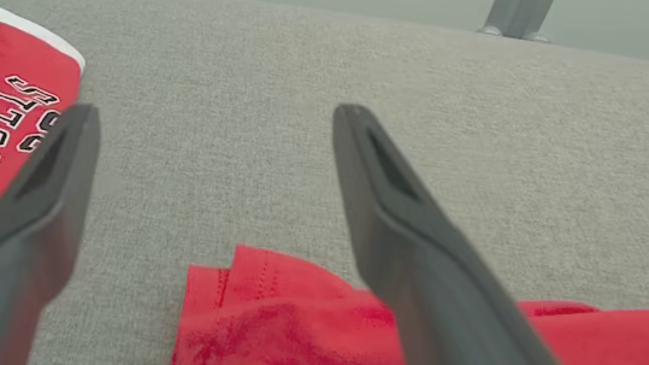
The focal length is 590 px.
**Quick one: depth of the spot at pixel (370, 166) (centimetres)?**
9.3 cm

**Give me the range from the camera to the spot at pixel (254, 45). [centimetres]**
39.1 cm

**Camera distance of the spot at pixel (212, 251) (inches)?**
10.1 in

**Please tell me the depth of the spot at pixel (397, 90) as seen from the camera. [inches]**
15.0 in

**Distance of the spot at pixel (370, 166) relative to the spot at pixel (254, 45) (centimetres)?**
31.6 cm

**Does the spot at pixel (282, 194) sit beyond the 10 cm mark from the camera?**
yes

